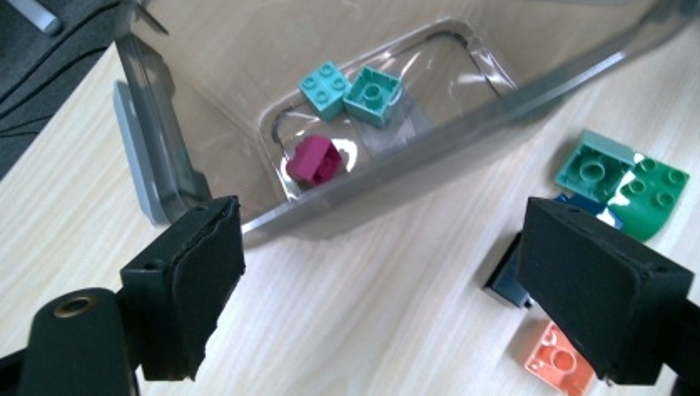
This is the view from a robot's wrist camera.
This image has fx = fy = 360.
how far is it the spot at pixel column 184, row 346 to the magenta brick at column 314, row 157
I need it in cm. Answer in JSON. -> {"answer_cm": 19.2}
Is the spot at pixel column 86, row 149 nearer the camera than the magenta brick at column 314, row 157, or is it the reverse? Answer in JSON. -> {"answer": "magenta brick at column 314, row 157"}
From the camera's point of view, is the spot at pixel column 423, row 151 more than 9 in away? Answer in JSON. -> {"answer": false}
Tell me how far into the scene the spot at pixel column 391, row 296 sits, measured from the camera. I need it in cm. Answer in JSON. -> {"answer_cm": 25.1}
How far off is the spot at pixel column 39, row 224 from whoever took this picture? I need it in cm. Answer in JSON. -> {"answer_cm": 31.9}
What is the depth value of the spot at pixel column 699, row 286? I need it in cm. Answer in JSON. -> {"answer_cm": 22.1}
